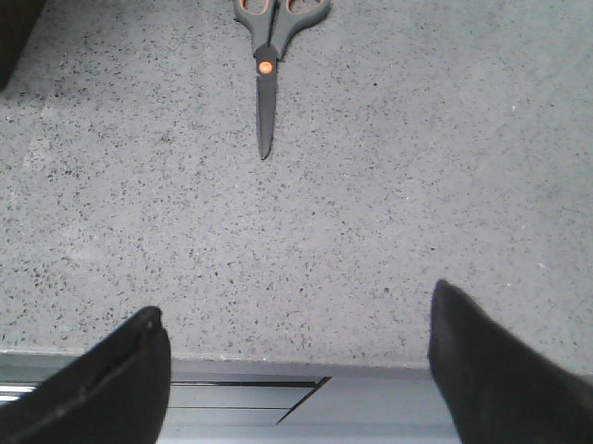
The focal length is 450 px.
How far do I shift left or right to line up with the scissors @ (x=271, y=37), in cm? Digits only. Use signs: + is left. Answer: +2.4
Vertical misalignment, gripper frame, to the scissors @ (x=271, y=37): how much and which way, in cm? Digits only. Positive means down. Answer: -7.3
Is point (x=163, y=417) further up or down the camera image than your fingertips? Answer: down
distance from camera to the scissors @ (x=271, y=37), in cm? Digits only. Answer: 36.9
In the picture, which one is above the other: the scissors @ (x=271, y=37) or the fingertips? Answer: the scissors @ (x=271, y=37)
